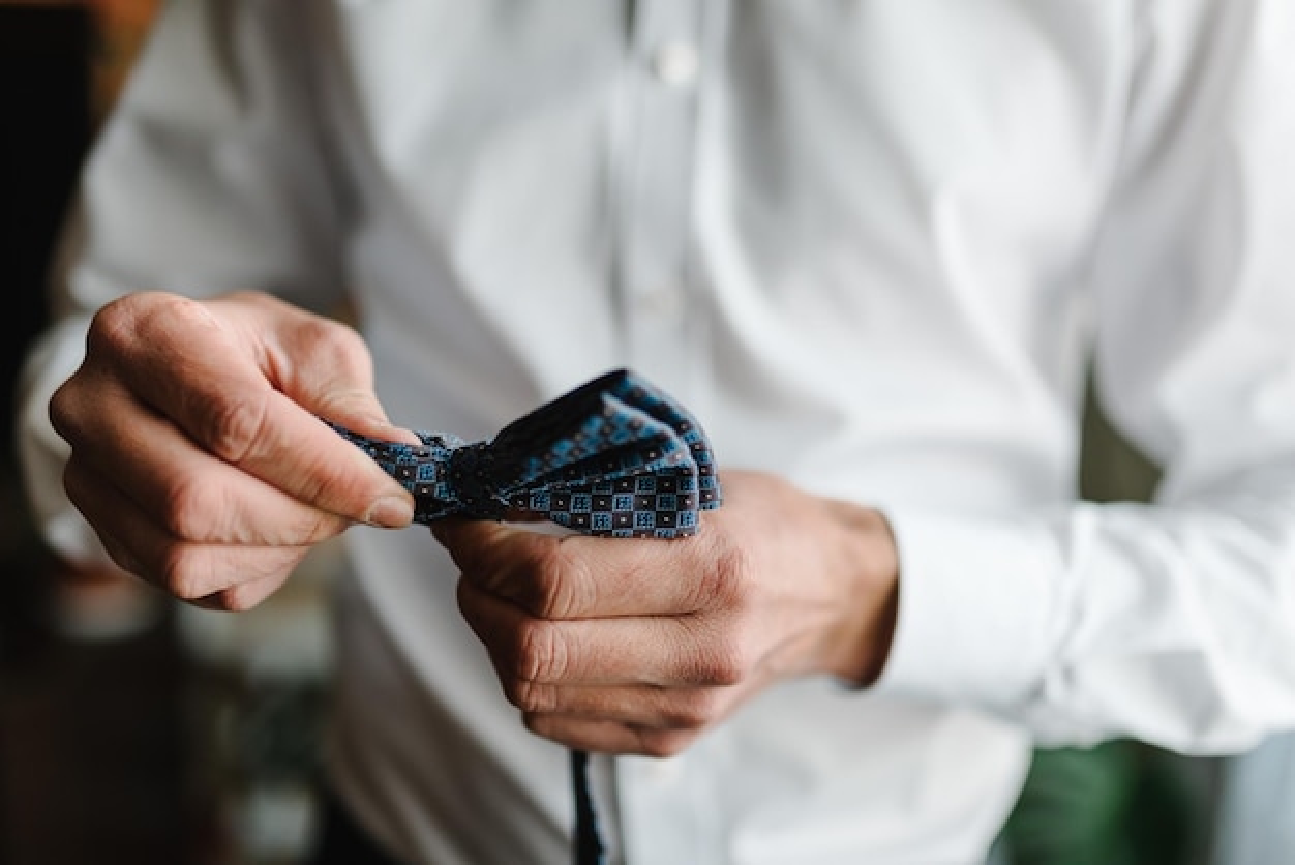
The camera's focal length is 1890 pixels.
* **the bow tie @ (569, 466) camera depth:** 467 mm
